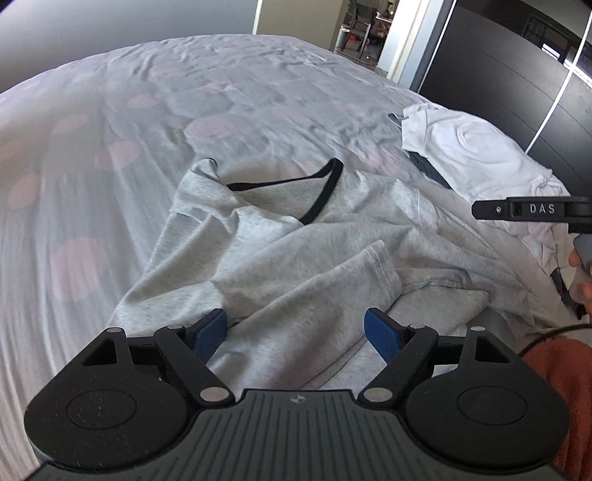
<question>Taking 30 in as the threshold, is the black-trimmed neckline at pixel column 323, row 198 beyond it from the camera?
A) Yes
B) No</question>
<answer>B</answer>
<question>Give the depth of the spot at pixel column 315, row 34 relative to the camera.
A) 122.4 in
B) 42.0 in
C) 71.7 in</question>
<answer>C</answer>
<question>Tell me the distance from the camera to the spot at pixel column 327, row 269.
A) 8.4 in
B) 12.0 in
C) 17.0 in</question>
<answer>A</answer>
